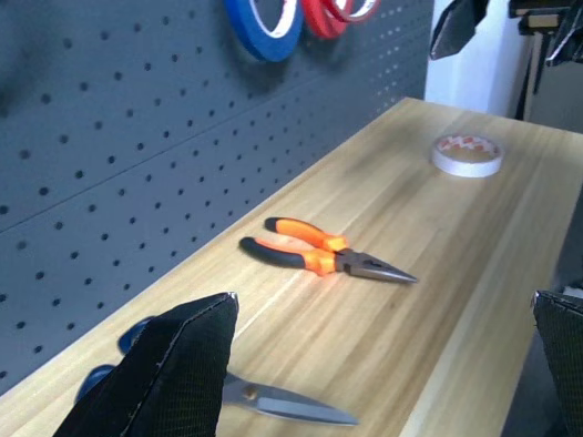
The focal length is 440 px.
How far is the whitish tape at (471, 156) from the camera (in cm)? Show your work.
Real size ≈ 8.0 cm
Endpoints: (433, 151), (501, 160)
Apparent size = √((501 − 433)² + (160 − 151)²) = 69 px
Distance = focal length × real size / apparent size = 440 × 8.0 / 69 = 51.0 cm
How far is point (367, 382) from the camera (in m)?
0.29
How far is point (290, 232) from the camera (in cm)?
41.0
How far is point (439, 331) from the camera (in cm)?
32.8
